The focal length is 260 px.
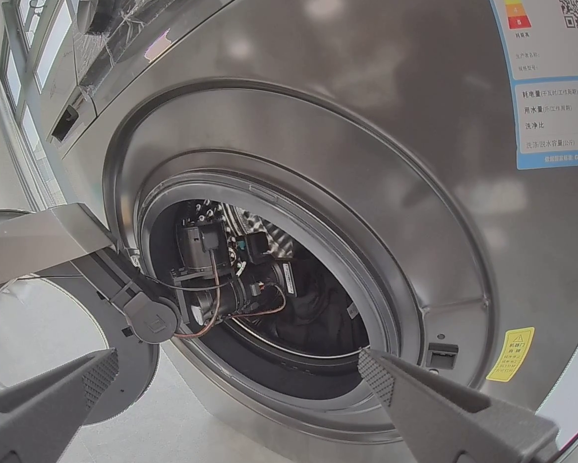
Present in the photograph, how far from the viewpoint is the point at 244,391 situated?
366mm

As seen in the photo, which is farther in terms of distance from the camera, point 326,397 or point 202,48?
point 326,397

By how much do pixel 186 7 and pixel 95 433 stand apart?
100.5cm

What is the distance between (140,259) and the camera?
0.323 metres

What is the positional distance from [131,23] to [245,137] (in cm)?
11.8

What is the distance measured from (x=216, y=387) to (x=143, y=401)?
1.518 feet

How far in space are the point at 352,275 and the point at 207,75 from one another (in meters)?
0.156

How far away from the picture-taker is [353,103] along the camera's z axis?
0.380 feet

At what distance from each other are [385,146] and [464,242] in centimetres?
6.5

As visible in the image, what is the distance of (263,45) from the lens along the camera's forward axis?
0.115 m

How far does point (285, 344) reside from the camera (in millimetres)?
402

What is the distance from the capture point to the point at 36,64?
1.288m

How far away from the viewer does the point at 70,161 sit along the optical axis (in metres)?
0.282

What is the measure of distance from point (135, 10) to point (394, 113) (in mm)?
174

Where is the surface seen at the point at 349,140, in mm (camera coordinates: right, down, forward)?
(32, -46, 129)

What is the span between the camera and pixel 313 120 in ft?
0.429

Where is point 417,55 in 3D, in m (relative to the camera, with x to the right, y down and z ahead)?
(0.058, -0.072, 0.093)

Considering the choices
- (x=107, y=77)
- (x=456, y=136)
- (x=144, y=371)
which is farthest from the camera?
(x=144, y=371)

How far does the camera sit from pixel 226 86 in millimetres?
138

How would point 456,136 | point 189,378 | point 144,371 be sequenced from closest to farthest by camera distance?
point 456,136
point 144,371
point 189,378

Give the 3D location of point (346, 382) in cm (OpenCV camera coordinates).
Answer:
(7.4, 17.6, 28.4)

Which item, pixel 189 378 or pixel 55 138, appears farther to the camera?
pixel 189 378

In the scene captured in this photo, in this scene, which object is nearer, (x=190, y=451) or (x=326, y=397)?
(x=326, y=397)
